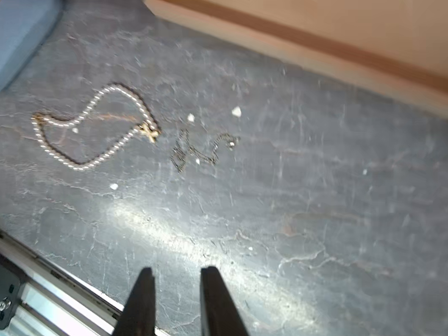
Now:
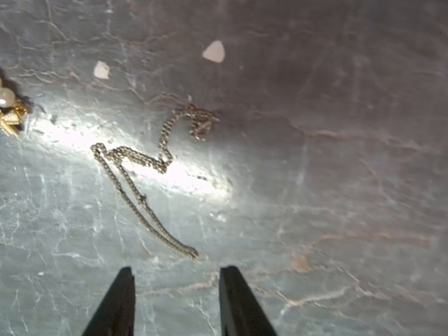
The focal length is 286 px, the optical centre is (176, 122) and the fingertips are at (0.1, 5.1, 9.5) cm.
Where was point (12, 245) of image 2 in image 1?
[138, 199]
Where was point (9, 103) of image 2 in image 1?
[155, 128]
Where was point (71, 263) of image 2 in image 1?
[164, 214]
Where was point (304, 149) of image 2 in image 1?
[280, 158]
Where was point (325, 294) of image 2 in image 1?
[305, 255]
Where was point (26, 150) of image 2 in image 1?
[155, 150]
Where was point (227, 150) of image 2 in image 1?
[243, 156]
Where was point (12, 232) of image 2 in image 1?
[140, 192]
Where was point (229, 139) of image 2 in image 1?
[243, 150]
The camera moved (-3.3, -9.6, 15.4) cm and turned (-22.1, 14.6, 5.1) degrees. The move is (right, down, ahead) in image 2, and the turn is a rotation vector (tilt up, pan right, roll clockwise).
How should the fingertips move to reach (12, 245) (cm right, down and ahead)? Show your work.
In image 1: (138, 199)
Lens distortion: small
With the camera's turn undone = (138, 199) rotated by (22.1, -14.6, -5.1) degrees = (64, 94)
Shift in y = 94 - 245 = -151 px
Pixels from centre = 94 - 122 = -28 px
Depth = (focal length * move down - pixels from centre * move ahead) / shift = (286 * (-9.6) - (-28) * 15.4) / (-151) = (-2745.6 - (-431.2)) / (-151) = -2314.4 / (-151) = 15.3 cm
Right of the camera ~ -8.8 cm
Down from the camera ~ 6.2 cm
From the fingertips = (right, down, depth) - fingertips = (-8.8, 6.2, 15.3) - (0.1, 5.1, 9.5) = (-8.9, 1.1, 5.8) cm
Between the fingers? no
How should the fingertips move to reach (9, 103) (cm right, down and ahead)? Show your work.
In image 1: (155, 128)
Lens distortion: small
With the camera's turn undone = (155, 128) rotated by (22.1, -14.6, -5.1) degrees = (69, 15)
Shift in y = 15 - 103 = -88 px
Pixels from centre = 15 - 122 = -107 px
Depth = (focal length * move down - pixels from centre * move ahead) / shift = (286 * (-9.6) - (-107) * 15.4) / (-88) = (-2745.6 - (-1647.8)) / (-88) = -1097.8 / (-88) = 12.5 cm
Right of the camera = (x - centre x) * depth / focal length = (9 - 176) * 12.5 / 286 = -7.3 cm
Down from the camera = (y - centre y) * depth / focal length = (103 - 122) * 12.5 / 286 = -0.8 cm
From the fingertips = (right, down, depth) - fingertips = (-7.3, -0.8, 12.5) - (0.1, 5.1, 9.5) = (-7.4, -5.9, 3.0) cm
Between the fingers? no
